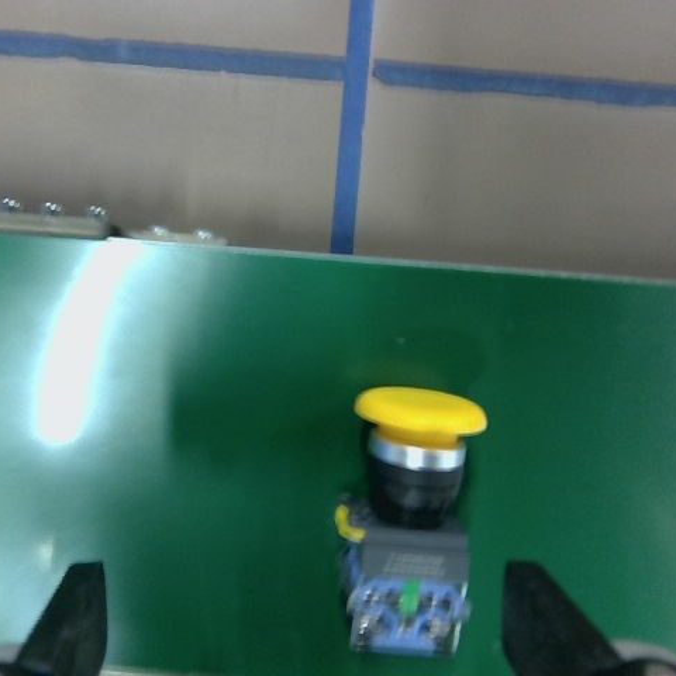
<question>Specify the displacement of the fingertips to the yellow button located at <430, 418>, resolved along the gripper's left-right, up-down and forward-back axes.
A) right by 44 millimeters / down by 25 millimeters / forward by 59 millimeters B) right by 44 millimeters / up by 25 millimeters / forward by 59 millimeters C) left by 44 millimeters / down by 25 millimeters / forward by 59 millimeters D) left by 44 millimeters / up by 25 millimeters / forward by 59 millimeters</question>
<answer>B) right by 44 millimeters / up by 25 millimeters / forward by 59 millimeters</answer>
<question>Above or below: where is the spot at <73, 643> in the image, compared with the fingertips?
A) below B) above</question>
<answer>A) below</answer>
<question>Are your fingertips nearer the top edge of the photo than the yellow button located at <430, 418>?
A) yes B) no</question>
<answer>B) no</answer>
